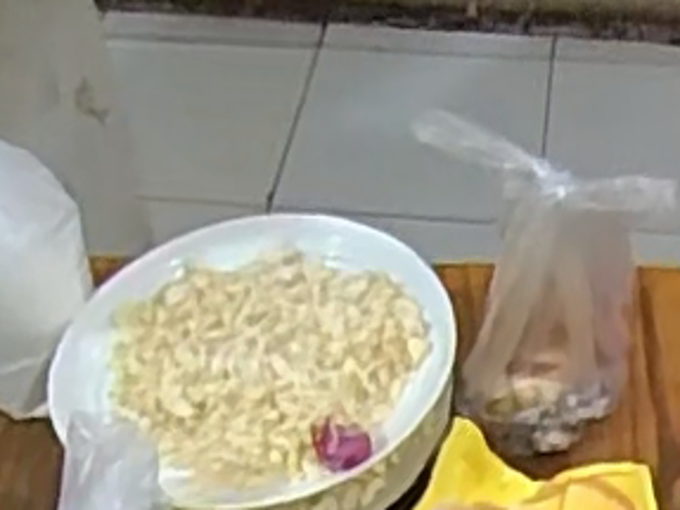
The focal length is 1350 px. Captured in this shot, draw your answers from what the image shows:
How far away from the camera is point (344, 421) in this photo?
702 millimetres

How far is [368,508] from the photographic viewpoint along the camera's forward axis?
26.94 inches

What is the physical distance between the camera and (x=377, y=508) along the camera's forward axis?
0.682 m

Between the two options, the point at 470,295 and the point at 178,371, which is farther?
the point at 470,295

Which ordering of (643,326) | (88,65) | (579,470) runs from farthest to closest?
1. (88,65)
2. (643,326)
3. (579,470)

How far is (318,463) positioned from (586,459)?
14.6 centimetres

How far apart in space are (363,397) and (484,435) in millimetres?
67

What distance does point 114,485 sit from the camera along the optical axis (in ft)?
2.021

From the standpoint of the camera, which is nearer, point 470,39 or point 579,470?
point 579,470

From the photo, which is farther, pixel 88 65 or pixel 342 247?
pixel 88 65

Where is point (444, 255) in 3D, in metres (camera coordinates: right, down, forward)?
(0.158, 0.000, 2.036)

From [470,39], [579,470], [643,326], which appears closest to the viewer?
[579,470]

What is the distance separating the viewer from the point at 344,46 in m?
2.207

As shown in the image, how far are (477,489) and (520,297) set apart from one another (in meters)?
0.099

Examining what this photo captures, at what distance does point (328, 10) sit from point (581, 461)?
5.335 feet

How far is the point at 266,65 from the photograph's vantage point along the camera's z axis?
7.237ft

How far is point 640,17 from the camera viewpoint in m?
2.164

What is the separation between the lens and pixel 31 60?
1.225m

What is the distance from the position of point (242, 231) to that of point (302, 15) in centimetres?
148.5

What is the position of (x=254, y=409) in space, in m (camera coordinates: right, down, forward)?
(-0.042, 0.077, 0.695)

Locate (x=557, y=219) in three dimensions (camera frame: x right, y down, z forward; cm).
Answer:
(10.6, -1.7, 65.0)

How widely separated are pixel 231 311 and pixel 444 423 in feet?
0.432

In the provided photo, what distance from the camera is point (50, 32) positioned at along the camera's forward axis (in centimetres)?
123.1
